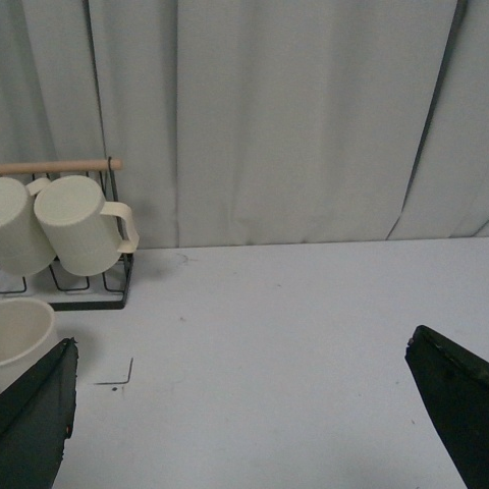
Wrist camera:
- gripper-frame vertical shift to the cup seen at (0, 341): down by 21.5 centimeters
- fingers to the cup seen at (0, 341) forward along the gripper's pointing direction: 23.0 centimeters
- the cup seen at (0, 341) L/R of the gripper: left
